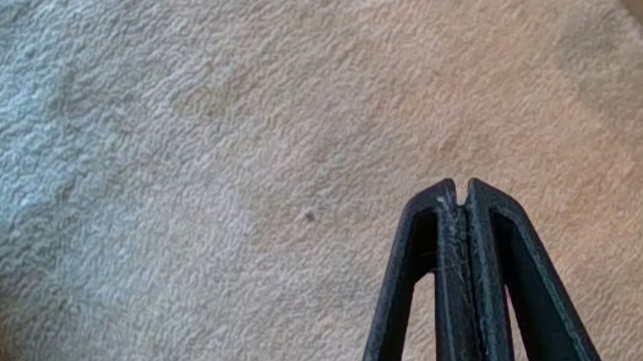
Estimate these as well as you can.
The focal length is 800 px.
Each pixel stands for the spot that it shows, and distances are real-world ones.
The distance from the spot at pixel 620,218 to the spot at pixel 605,132 is 7.5 centimetres.
The camera depth at the spot at pixel 605,132 is 67.4 centimetres.
From the lens, the spot at pixel 45,42 is about 72.0 centimetres away.
The photo places the spot at pixel 303,273 at a depth of 66.7 centimetres.
In camera coordinates, the spot at pixel 78,246 has a depth of 68.3 centimetres.
A string stretched from the spot at pixel 303,273 to the spot at pixel 78,246 would measure 18.7 centimetres.
The range from the camera to the spot at pixel 300,228 is 67.4 centimetres.
